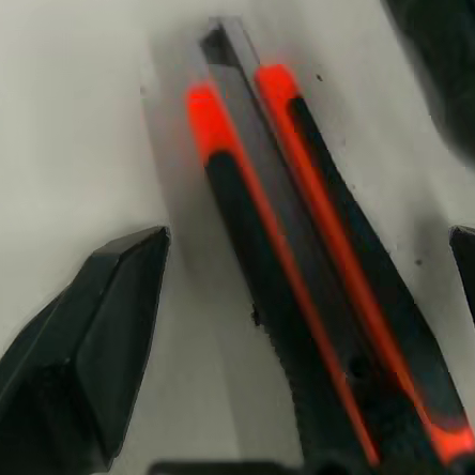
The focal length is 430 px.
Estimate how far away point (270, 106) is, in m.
0.10
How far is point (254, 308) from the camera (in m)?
0.10
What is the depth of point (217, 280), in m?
0.10
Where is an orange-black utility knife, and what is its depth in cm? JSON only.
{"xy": [376, 397], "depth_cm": 8.2}
